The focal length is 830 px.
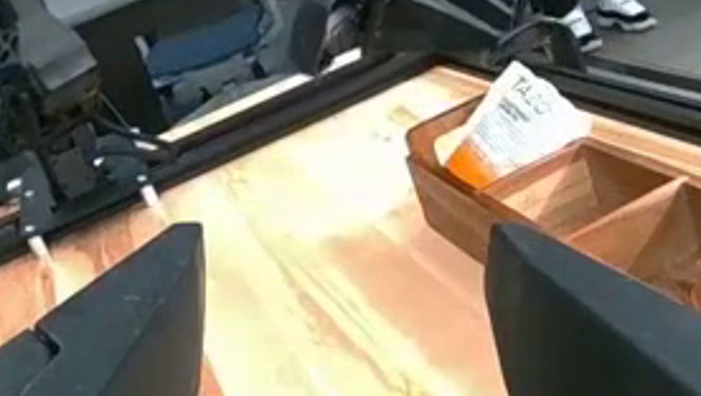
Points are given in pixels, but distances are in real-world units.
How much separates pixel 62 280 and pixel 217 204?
0.139 meters

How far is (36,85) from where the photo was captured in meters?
0.665

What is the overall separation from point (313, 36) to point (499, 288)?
0.360 m

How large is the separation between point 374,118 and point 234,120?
0.157 metres

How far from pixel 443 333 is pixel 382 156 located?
262 mm

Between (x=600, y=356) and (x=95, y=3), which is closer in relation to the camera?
(x=600, y=356)

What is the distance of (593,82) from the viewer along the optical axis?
0.621 metres

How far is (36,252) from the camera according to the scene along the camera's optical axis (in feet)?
2.335

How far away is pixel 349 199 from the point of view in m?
0.612

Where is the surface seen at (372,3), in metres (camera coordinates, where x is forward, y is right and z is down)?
(0.473, 0.012, -0.114)

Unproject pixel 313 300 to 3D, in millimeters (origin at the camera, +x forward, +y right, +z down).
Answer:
(495, -23, 59)

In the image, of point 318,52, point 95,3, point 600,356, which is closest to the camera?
point 600,356

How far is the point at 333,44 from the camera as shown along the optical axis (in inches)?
18.33

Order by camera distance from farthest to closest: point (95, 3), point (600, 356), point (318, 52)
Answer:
1. point (95, 3)
2. point (318, 52)
3. point (600, 356)

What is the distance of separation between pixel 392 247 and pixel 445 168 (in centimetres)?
6.1

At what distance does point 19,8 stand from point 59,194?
0.567ft

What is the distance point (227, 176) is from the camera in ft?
2.444

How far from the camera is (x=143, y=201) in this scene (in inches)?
29.81

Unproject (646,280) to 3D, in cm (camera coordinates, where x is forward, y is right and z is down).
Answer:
(39.9, 13.6, 3.7)

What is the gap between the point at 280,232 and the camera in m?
0.599

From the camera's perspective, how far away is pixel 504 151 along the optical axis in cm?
47.0
